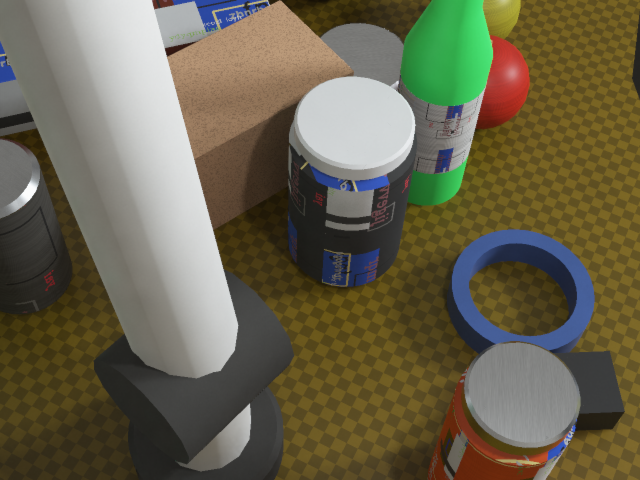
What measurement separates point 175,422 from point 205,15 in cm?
39.5

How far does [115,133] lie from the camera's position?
369 millimetres

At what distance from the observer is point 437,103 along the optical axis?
660mm

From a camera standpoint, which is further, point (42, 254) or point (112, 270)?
point (42, 254)

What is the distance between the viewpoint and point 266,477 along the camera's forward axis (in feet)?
1.985

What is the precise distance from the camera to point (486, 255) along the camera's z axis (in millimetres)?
712

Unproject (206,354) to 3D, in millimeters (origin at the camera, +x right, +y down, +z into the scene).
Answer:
(-57, 57, 491)

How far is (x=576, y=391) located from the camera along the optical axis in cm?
51.7

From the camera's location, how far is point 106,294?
27.74 inches

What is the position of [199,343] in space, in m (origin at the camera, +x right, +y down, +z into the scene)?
(-0.059, 0.051, 0.482)

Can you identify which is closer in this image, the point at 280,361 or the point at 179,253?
the point at 179,253

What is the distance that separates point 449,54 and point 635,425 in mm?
278

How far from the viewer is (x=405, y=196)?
0.653 meters

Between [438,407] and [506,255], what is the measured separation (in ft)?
0.431

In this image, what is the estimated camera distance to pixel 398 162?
2.004 ft

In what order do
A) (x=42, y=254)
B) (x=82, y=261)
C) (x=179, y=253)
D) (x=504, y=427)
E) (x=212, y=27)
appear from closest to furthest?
(x=179, y=253)
(x=504, y=427)
(x=42, y=254)
(x=82, y=261)
(x=212, y=27)

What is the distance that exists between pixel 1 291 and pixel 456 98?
332mm
